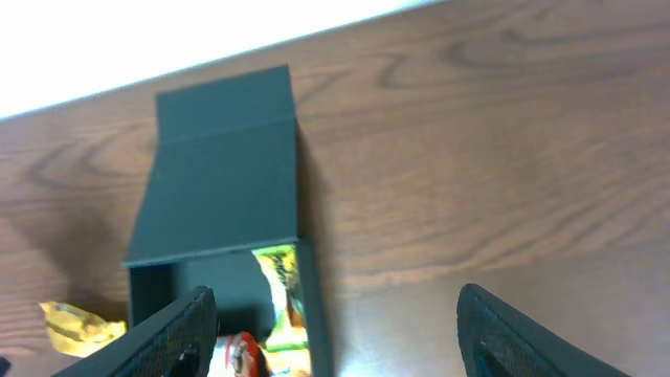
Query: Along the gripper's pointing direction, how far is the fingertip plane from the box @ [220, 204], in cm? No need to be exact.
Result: 28 cm
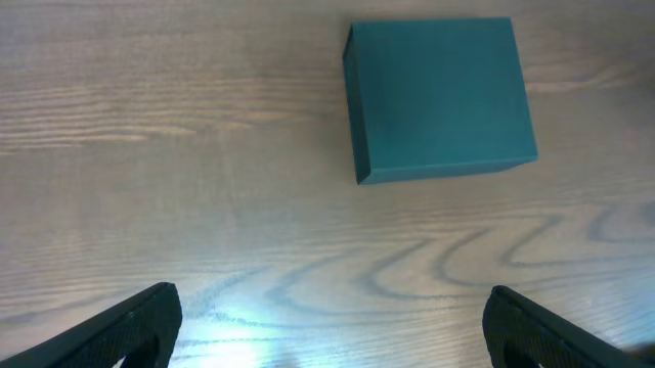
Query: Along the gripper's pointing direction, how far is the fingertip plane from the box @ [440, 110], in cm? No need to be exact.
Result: 30 cm
